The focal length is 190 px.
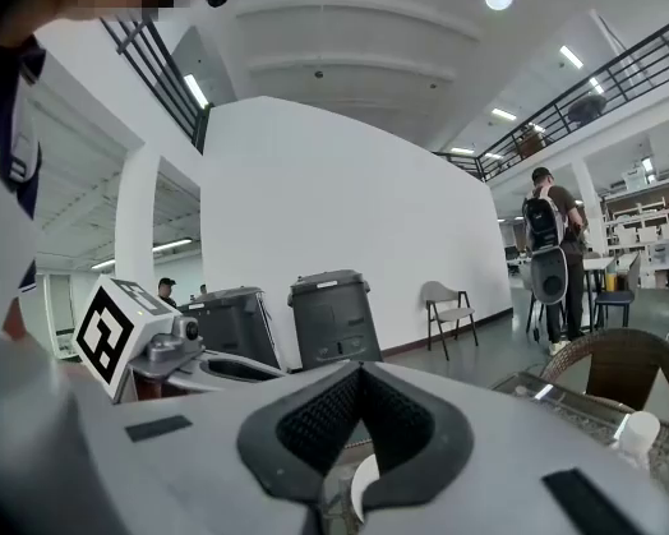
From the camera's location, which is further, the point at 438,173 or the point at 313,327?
the point at 438,173

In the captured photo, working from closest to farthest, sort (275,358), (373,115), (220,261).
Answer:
(275,358)
(220,261)
(373,115)

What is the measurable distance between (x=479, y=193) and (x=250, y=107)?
330.7 cm

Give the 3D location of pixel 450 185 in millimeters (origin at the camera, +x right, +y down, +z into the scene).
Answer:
(1493, -1091, 2132)

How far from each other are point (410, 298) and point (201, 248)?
13.929 ft

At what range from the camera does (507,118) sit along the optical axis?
3.714 m

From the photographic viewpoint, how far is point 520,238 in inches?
213.58

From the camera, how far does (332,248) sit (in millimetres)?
1979

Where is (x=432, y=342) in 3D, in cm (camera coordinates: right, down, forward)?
(112.5, 90.0, 199.5)

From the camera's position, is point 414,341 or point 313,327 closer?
point 313,327

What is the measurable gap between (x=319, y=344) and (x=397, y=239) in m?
1.392

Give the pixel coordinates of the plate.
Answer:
[360, 484]

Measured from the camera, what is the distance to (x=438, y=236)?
2080 millimetres

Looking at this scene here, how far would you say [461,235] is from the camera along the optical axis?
6.913 ft

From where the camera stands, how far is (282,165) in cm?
197.8

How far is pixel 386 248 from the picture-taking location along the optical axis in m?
2.021

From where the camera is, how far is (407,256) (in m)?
2.037

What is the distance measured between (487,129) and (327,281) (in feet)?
25.351
